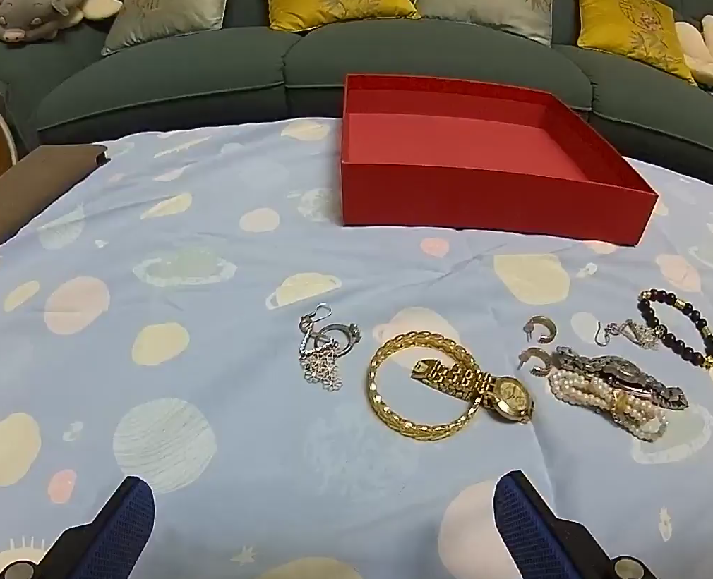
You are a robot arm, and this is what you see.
Pixel (84, 541) — depth? Answer: I'd estimate 67 millimetres.
What's the distance from my viewpoint to pixel (230, 528)? Answer: 151 millimetres or so.
In terms of distance to the camera, which is greater: pixel (407, 382) or pixel (408, 96)? Answer: Pixel (408, 96) is further.
Can you tell how far pixel (116, 421) is from the camera? Answer: Roughly 186 millimetres from the viewpoint.
Compared with pixel (531, 312), is pixel (143, 426) farther from the camera? (Y/N) Answer: N.
